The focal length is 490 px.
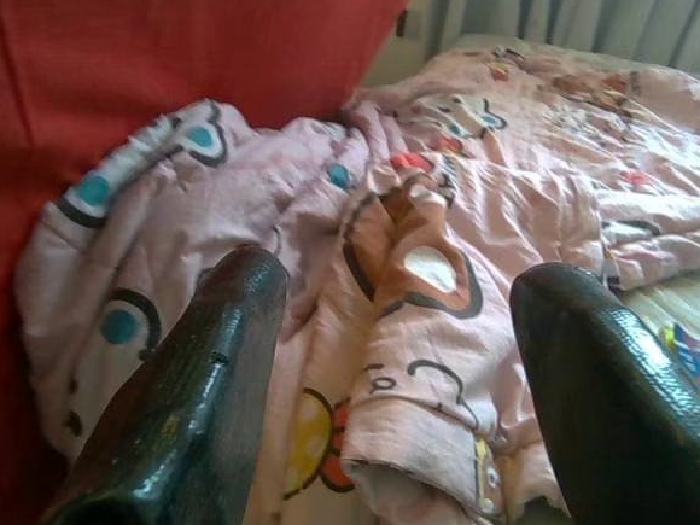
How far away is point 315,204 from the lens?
435mm

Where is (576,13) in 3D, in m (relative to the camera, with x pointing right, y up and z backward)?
(0.646, 0.712, -1.344)

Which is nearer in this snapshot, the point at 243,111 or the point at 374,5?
the point at 243,111

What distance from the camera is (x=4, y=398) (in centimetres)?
37.8

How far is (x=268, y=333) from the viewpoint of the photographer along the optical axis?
0.294 ft

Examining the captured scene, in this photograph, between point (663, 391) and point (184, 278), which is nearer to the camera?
point (663, 391)

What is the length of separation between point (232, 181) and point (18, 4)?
0.195m

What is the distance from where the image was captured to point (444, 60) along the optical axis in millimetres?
1099

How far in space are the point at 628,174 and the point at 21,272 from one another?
2.486ft

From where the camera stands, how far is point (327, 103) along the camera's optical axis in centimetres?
74.7

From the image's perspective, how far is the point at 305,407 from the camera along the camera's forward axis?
1.082 feet

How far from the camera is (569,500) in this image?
0.257 ft

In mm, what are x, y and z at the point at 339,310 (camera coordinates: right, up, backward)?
(-9, -38, -379)

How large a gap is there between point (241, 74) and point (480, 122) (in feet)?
1.506

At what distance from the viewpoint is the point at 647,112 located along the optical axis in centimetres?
93.8

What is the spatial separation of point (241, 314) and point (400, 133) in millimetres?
730

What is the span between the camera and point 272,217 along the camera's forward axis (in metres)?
0.425

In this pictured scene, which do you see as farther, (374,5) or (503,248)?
(374,5)

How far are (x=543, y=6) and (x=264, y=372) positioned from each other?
5.205 ft

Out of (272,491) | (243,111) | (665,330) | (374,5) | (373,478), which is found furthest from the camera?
(374,5)

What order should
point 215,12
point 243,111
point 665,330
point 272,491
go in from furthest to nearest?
point 243,111
point 665,330
point 215,12
point 272,491

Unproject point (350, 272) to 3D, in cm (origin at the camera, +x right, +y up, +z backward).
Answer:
(0.0, -0.8, -39.5)

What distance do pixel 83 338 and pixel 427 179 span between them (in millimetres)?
315
